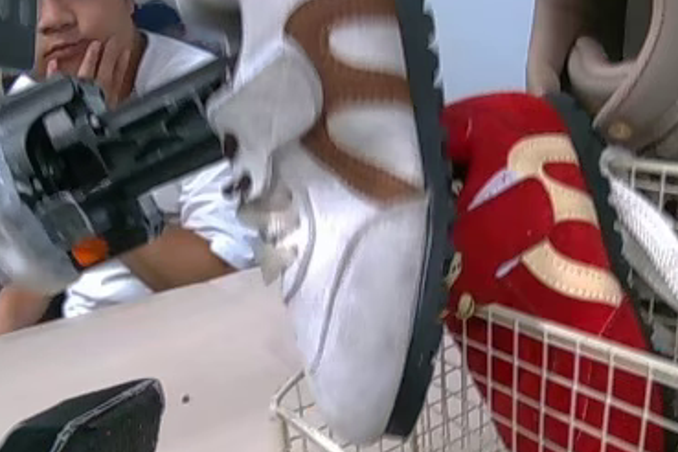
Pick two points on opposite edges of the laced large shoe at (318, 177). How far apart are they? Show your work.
Physical size: about 6.1 cm
Opposite edges: (242, 198), (441, 145)
Apparent size = sqrt((441 - 242)^2 + (198 - 145)^2) = 206 px
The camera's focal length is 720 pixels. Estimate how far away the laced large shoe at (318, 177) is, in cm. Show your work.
Distance from the camera = focal length * physical size / apparent size = 720 * 6.1 / 206 = 21.3 cm
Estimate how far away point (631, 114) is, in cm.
25.6
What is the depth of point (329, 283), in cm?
20.1
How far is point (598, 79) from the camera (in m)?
0.267
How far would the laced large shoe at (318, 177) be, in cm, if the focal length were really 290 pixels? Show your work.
Distance from the camera = focal length * physical size / apparent size = 290 * 6.1 / 206 = 8.6 cm
